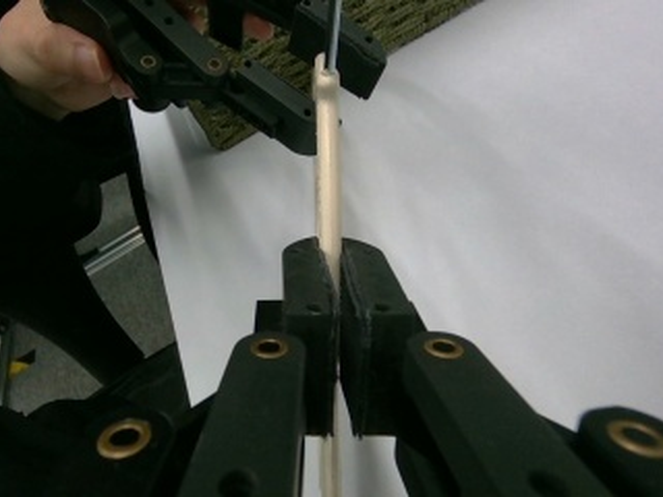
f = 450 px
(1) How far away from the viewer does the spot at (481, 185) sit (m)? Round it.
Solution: ~0.25m
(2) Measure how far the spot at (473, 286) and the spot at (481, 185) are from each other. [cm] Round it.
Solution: ~6cm
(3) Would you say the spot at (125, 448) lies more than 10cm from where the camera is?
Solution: No
